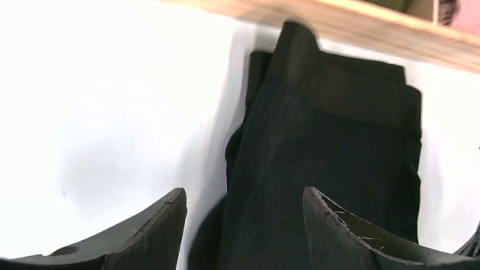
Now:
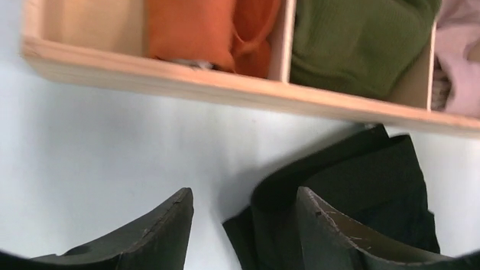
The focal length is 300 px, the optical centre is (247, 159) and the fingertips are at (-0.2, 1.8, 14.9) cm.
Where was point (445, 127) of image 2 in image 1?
[452, 42]
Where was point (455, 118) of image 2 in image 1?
[462, 33]
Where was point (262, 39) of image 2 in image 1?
out of view
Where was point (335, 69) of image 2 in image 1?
out of view
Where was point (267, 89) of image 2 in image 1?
out of view
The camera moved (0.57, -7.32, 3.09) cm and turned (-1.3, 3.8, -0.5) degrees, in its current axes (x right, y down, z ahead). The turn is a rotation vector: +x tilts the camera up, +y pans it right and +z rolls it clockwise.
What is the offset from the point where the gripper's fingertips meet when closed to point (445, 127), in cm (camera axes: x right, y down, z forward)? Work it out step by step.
Match in image 1: (452, 42)
Lens distortion: small
With the camera's turn undone = (452, 42) rotated by (1.3, -3.8, 0.5) degrees = (427, 41)
Disparity in y = 41 − 127 = -86 px
Pixels from centre = 41 − 159 = -118 px
Depth = (focal length × move down − pixels from centre × move ahead) / disparity = (300 × (-7.32) − (-118) × 3.09) / (-86) = (-2196 − (-364.62)) / (-86) = -1831.38 / (-86) = 21.3 cm
Right of the camera ≈ 14.3 cm
Down from the camera ≈ -2.3 cm
Offset = (right, down, depth) − fingertips = (14.3, -2.3, 21.3) − (-0.2, 1.8, 14.9) = (14.5, -4.1, 6.4) cm
Would closing now pinch that exact spot? no
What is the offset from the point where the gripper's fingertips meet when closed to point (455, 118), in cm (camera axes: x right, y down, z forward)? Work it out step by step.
Match in image 1: (462, 33)
Lens distortion: small
With the camera's turn undone = (462, 33) rotated by (1.3, -3.8, 0.5) degrees = (436, 32)
Disparity in y = 32 − 118 = -86 px
Pixels from centre = 32 − 159 = -127 px
Depth = (focal length × move down − pixels from centre × move ahead) / disparity = (300 × (-7.32) − (-127) × 3.09) / (-86) = (-2196 − (-392.43)) / (-86) = -1803.57 / (-86) = 21.0 cm
Right of the camera ≈ 14.8 cm
Down from the camera ≈ -2.9 cm
Offset = (right, down, depth) − fingertips = (14.8, -2.9, 21.0) − (-0.2, 1.8, 14.9) = (15.0, -4.7, 6.1) cm
Would closing now pinch that exact spot? no
